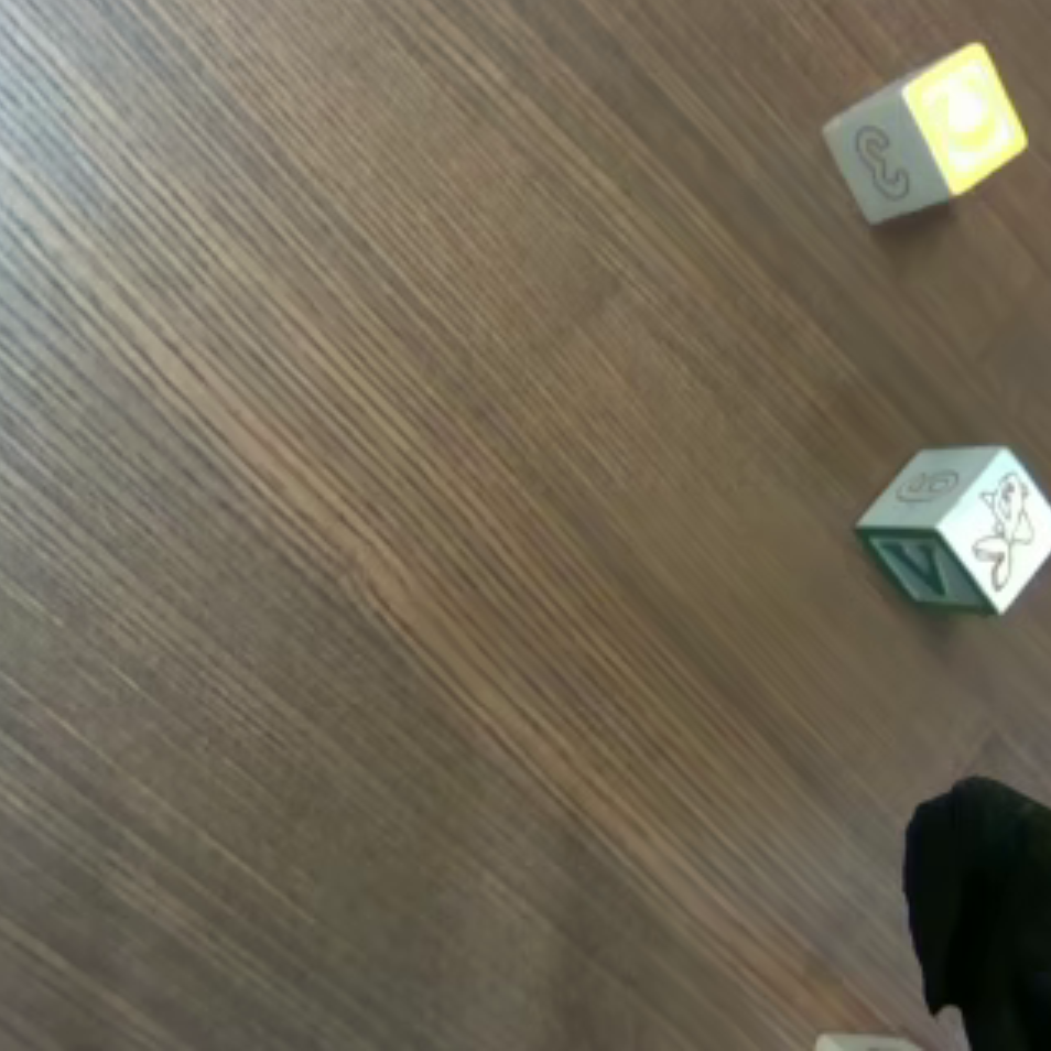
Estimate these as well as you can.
Judging by the image, how wide do you think the cream cube at (960, 527) is? Give it in millimetres. Format: JSON
Answer:
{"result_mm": 42}
What distance is the cream cube at (960, 527) from the camera at? Give it in millimetres. Format: JSON
Answer:
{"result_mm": 257}
